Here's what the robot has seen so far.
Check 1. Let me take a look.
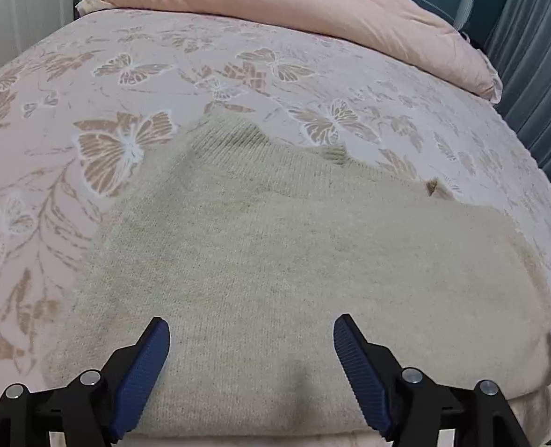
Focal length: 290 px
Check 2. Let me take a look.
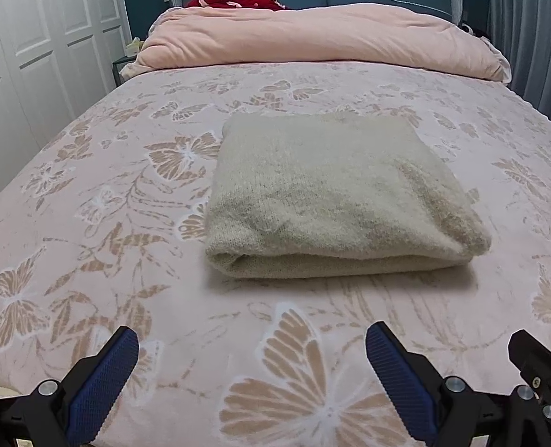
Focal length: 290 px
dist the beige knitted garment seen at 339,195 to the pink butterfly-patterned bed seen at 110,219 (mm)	248
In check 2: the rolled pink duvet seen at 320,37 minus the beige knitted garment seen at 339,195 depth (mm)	622
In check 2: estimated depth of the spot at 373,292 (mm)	222
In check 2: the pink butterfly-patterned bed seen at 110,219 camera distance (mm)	291
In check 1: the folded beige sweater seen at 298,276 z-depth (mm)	189
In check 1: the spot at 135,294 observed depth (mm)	143
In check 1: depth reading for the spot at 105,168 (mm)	230
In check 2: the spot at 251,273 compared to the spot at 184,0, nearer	spot at 251,273
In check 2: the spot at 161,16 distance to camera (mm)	1095
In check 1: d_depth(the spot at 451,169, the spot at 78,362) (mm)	319
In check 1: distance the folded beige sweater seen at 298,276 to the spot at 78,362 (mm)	143
